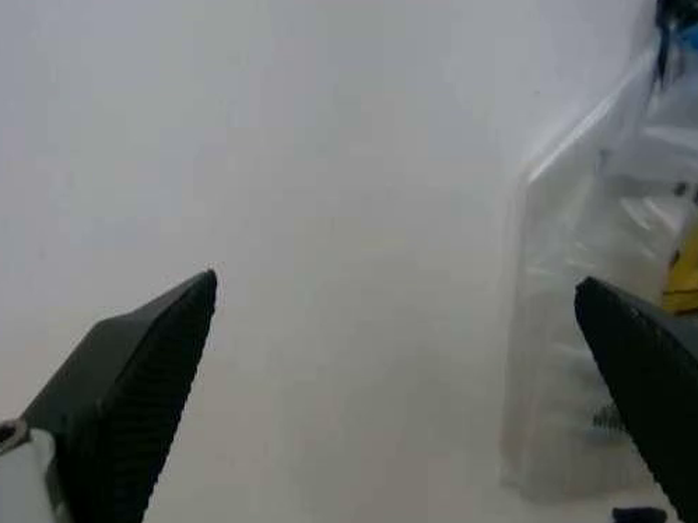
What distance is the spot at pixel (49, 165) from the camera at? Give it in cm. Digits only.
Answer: 41.9
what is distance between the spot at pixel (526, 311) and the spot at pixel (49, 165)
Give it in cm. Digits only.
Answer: 46.3
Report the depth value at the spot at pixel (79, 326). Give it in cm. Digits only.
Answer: 44.3
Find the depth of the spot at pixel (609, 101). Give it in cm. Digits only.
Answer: 41.7
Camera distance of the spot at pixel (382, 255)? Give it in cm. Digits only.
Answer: 44.4
